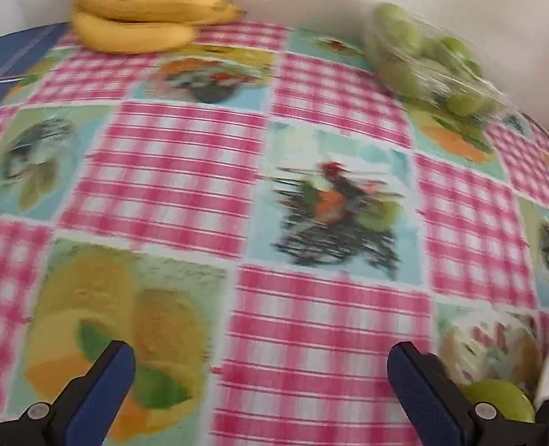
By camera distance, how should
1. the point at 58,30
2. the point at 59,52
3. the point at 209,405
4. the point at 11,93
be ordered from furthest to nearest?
the point at 58,30
the point at 59,52
the point at 11,93
the point at 209,405

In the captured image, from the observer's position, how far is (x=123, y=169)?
20.4cm

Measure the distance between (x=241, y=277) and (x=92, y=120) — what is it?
0.609ft

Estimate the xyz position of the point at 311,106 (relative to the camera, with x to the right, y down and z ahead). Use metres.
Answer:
(0.032, -0.101, 0.262)

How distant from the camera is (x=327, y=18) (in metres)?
0.346

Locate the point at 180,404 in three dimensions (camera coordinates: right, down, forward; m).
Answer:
(-0.047, 0.090, 0.136)

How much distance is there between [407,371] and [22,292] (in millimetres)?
210

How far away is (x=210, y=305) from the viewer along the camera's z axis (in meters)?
0.166

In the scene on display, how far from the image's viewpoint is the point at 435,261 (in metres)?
0.201

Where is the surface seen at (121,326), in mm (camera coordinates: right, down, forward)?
(-83, 55, 151)

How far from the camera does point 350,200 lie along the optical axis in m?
0.215

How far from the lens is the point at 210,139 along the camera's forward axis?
226 millimetres

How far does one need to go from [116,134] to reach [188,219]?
0.332ft

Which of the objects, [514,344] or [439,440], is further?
[514,344]

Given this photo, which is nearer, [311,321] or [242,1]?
[311,321]

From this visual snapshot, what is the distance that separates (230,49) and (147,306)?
277 mm

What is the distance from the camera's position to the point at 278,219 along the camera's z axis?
0.655 feet

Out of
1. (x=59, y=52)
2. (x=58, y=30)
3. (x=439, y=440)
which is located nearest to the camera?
(x=439, y=440)

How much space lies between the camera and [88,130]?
220 mm

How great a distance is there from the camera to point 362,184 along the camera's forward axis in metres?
0.225

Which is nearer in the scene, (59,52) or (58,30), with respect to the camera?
(59,52)

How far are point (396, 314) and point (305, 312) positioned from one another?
0.189 ft

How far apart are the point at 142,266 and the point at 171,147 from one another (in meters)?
0.093
